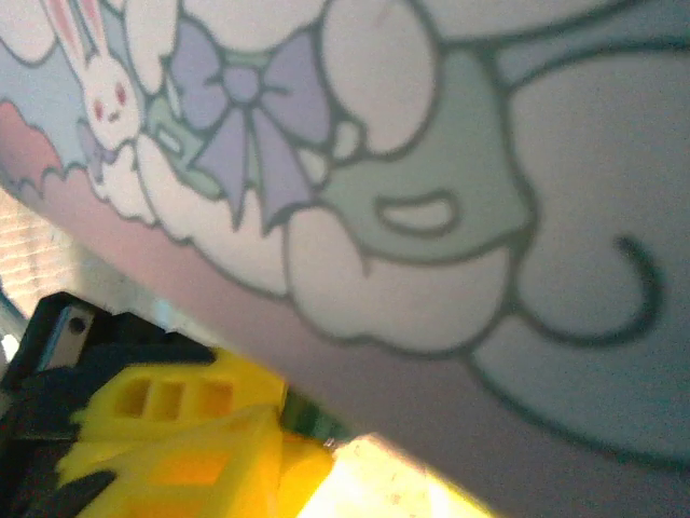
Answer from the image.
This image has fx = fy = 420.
[request] Is it more than 23 cm from the camera to pixel (27,464)?
[reply] Nope.
[request] How far away does pixel (129,420) sit from the point where this was shot? I need it in centimetres. Round it. Tell me briefly.
[reply] Close to 11 cm.
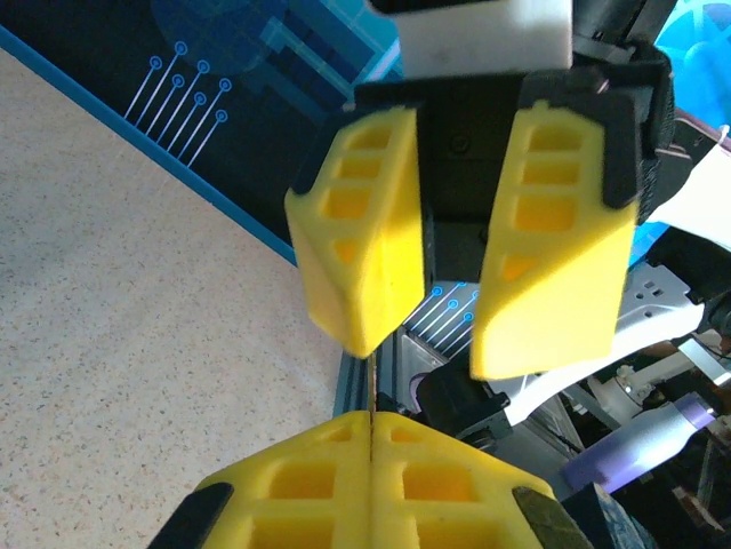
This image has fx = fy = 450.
[request] Is it more than 100 cm from the camera to pixel (657,452)?
[reply] Nope.
[request] How far away does pixel (524,355) sit from the point where this was shot? I need it in centimetres. Round it. Tell me briefly.
[reply] Close to 8 cm.
